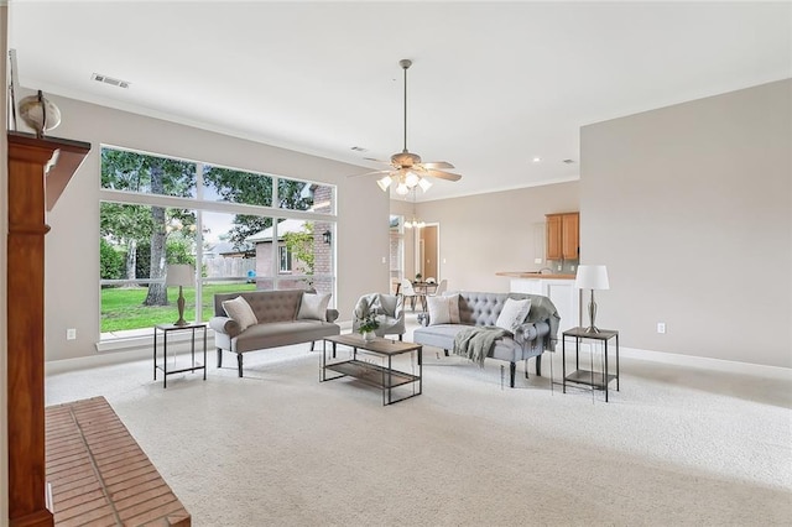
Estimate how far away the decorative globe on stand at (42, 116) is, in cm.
124.0
